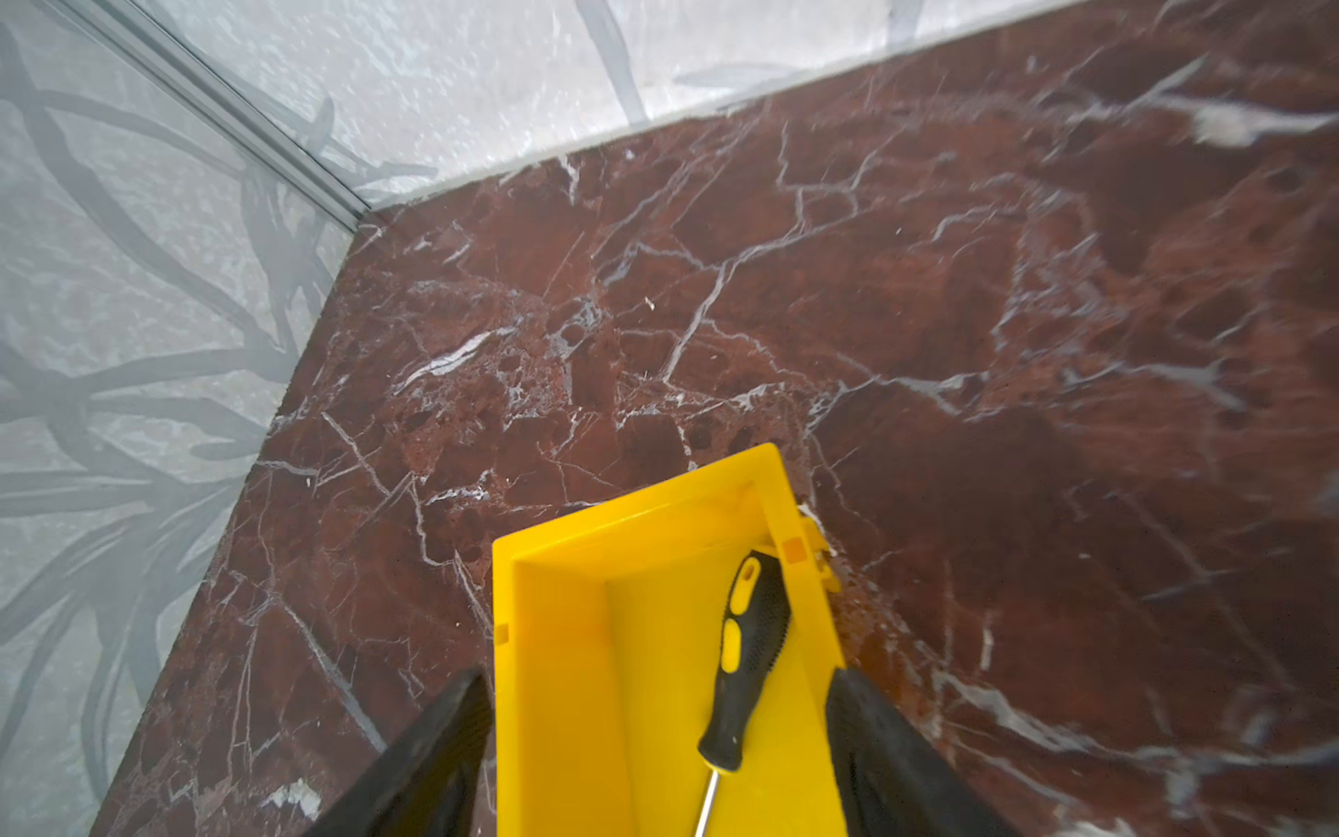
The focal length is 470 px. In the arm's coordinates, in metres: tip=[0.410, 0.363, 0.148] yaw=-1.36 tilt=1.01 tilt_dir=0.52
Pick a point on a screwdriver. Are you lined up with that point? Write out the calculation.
Screwdriver: pixel (750, 653)
Where the gripper would land if lowered vertically: (785, 679)
Offset right in the picture: about -0.008 m
Offset up in the picture: about 0.009 m
Picture right, in the arm's axes = (cos(yaw), sin(yaw)) = (cos(-1.36), sin(-1.36)) = (0.209, -0.978)
Picture up, in the arm's axes = (-sin(yaw), cos(yaw)) = (0.978, 0.209)
Move = offset right * picture right + offset up * picture up = -0.008 * (0.209, -0.978) + 0.009 * (0.978, 0.209) = (0.007, 0.010) m
Goal = tip + move = (0.410, 0.363) + (0.007, 0.010) = (0.417, 0.373) m
Distance to move = sqrt(0.007^2 + 0.010^2) = 0.012 m
Lined up (within 0.02 m)? 0.012 < 0.02, so yes
